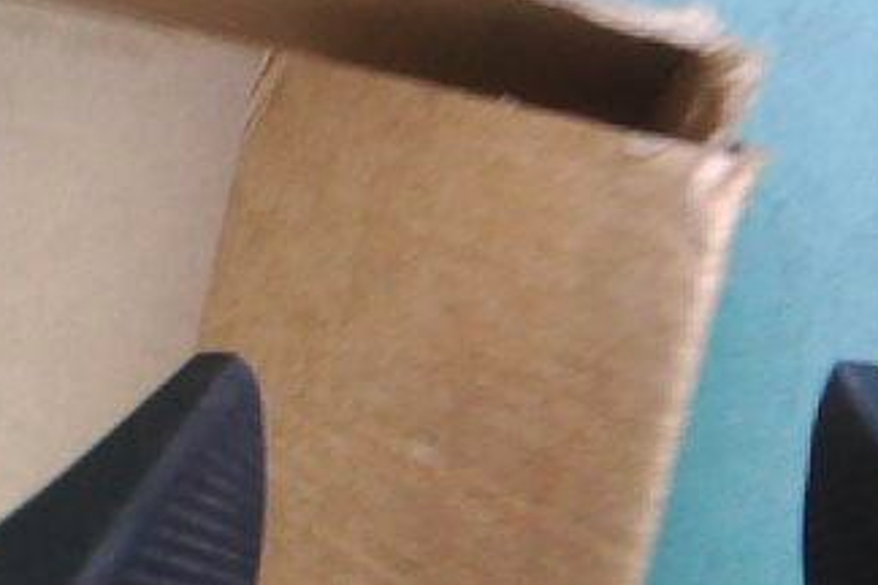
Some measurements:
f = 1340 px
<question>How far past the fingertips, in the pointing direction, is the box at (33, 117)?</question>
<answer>14.6 cm</answer>
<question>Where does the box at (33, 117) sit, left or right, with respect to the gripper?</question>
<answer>left</answer>
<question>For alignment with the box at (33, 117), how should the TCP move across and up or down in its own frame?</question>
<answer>left 9.9 cm and down 2.4 cm</answer>
